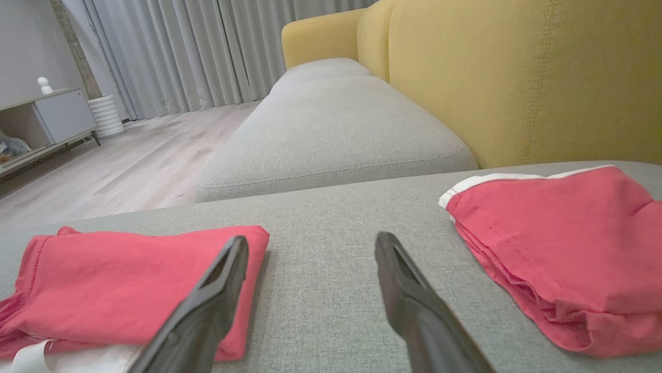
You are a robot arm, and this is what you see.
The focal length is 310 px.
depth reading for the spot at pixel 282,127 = 0.753 m
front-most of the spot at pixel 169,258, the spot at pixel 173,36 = the spot at pixel 169,258
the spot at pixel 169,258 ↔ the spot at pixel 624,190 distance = 0.349 m
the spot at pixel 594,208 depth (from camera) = 0.229 m
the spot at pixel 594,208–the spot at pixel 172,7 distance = 3.914 m
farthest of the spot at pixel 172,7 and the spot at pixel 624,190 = the spot at pixel 172,7
